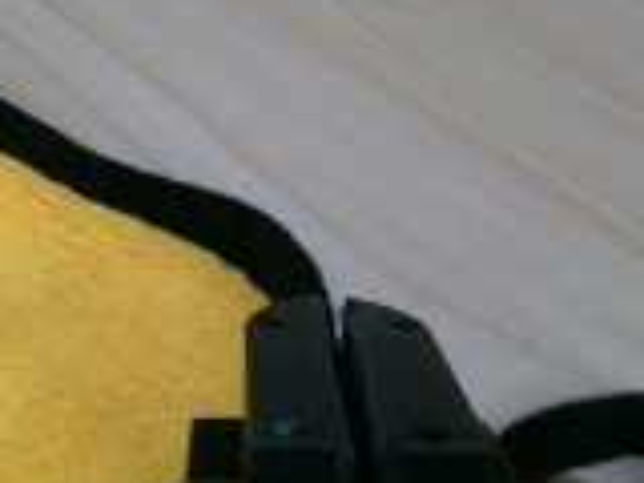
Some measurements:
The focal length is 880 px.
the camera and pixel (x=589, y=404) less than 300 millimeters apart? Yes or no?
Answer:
yes
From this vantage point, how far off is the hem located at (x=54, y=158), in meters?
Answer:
about 0.171 meters
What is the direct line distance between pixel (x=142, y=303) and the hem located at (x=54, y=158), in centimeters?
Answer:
about 3.8 centimeters
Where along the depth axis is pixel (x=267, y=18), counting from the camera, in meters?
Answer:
about 0.203 meters
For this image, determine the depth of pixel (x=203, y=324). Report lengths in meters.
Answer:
about 0.152 meters
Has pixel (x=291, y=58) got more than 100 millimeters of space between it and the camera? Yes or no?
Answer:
yes
